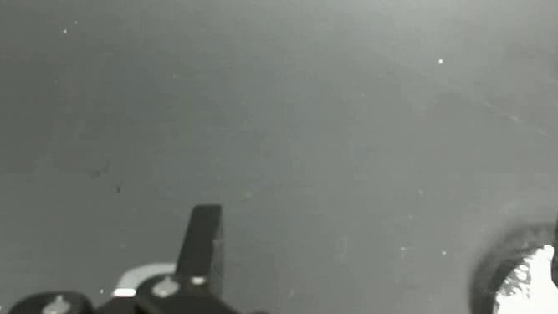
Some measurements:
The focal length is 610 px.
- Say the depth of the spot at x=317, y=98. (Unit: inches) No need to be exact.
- 11 in.
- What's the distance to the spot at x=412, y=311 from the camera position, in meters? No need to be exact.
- 0.29 m.
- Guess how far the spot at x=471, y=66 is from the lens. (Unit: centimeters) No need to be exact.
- 28 cm.
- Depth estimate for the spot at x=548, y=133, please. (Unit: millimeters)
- 279 mm.
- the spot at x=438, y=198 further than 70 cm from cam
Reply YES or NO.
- NO.
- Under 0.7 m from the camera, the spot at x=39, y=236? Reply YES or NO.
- YES.
